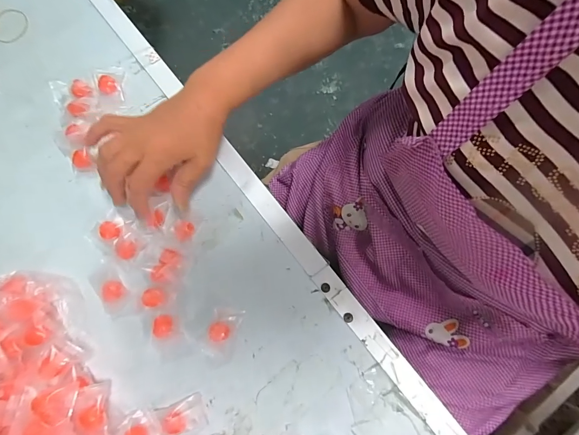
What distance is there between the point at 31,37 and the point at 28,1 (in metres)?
0.06

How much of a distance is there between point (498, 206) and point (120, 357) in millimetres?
380

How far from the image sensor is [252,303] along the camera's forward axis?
0.34 meters

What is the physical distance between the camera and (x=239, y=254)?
349 millimetres

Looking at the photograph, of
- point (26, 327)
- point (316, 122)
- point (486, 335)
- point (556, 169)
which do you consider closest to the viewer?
point (556, 169)

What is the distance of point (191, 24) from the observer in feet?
3.93

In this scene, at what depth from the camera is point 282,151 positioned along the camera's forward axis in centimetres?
105.2

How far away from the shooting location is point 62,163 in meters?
0.37

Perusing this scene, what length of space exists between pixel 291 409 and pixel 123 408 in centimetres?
17.3

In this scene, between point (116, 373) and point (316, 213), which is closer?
point (116, 373)

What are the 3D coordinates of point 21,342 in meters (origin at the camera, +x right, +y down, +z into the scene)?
(-0.268, 0.125, 0.312)

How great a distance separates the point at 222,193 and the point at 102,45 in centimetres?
25.2

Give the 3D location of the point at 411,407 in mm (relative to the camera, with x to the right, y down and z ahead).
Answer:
(123, 191, 315)

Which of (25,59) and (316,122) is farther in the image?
(316,122)

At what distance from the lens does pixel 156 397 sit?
32.2 centimetres

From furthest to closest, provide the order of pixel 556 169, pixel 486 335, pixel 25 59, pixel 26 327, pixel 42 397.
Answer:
pixel 25 59
pixel 486 335
pixel 26 327
pixel 42 397
pixel 556 169

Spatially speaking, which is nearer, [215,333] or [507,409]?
[215,333]

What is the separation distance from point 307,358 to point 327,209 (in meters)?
0.19

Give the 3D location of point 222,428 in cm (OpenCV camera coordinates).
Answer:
(-6.8, 21.4, 31.7)

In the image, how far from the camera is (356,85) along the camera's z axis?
110.3cm

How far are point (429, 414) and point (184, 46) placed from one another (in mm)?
1284

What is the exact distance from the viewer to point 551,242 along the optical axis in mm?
210

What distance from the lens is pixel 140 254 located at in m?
0.34
